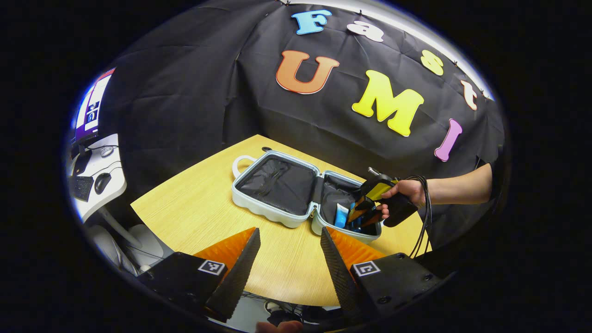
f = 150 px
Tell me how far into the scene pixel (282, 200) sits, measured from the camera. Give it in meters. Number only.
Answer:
0.377
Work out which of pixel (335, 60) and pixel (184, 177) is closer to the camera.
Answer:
pixel (184, 177)
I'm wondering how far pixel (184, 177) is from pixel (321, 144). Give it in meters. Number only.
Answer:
0.648
